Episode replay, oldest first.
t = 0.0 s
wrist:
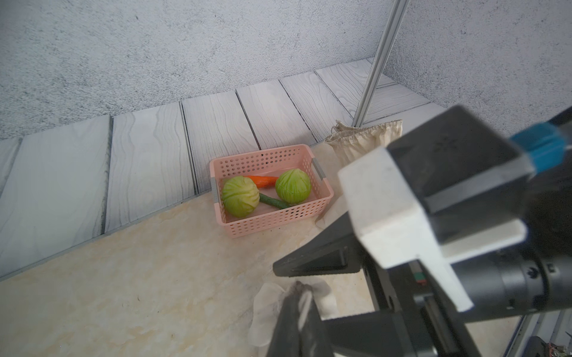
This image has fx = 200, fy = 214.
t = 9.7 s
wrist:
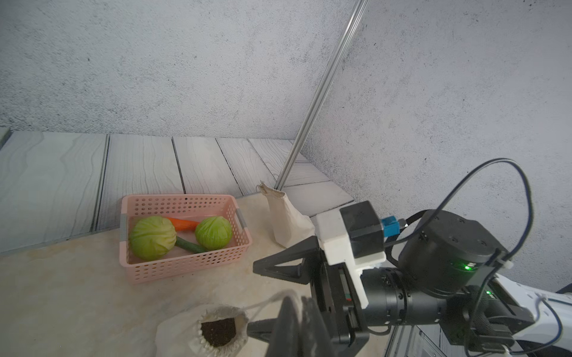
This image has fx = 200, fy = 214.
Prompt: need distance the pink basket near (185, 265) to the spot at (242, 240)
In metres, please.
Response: 0.154 m.

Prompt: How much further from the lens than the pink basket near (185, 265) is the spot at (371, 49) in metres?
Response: 0.229 m.

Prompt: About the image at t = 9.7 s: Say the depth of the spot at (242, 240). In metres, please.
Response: 0.585 m.

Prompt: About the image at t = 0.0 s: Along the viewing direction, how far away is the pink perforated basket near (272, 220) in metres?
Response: 0.495 m.

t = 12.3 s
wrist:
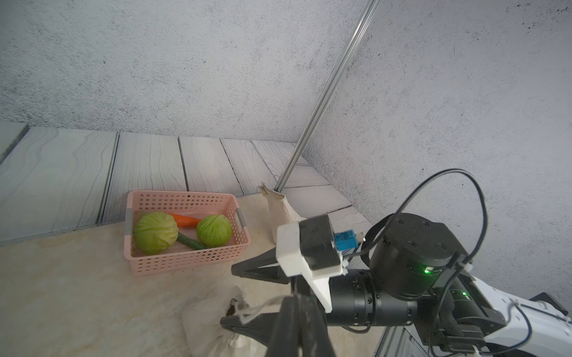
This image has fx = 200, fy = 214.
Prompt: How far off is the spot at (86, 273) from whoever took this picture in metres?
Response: 0.427 m.

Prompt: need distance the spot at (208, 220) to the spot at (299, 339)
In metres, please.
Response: 0.557 m.

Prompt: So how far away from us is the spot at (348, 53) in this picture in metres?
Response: 0.742 m.

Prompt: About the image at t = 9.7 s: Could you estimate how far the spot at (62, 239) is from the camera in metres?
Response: 0.445 m.

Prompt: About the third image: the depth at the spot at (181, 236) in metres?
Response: 0.552 m.

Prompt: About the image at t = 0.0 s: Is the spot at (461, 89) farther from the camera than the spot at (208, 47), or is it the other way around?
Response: The spot at (461, 89).

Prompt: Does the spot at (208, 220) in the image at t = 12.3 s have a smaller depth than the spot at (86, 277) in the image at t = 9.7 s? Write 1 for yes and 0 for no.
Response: 0

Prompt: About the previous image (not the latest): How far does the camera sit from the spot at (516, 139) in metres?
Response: 0.510 m.

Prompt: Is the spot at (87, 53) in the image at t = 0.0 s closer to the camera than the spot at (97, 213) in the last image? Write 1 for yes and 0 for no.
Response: 1

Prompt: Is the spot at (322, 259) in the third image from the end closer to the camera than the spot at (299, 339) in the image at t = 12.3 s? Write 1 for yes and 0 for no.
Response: 0

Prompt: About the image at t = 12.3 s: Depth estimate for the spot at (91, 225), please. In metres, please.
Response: 0.497 m.

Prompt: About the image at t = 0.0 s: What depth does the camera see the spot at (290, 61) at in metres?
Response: 0.536 m.

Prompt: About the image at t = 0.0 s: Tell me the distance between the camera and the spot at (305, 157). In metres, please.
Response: 0.600 m.

